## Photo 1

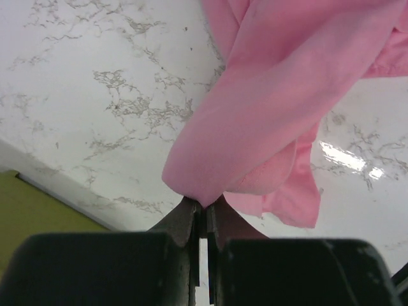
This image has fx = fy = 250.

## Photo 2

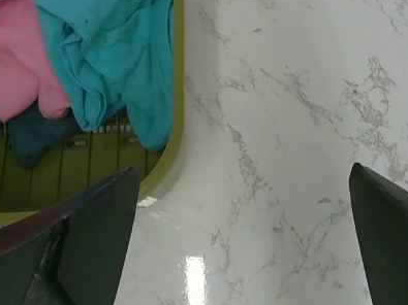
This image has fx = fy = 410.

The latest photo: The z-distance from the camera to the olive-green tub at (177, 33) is 13.0in.
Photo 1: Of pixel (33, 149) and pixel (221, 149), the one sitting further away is pixel (33, 149).
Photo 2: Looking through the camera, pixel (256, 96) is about 19.3in away.
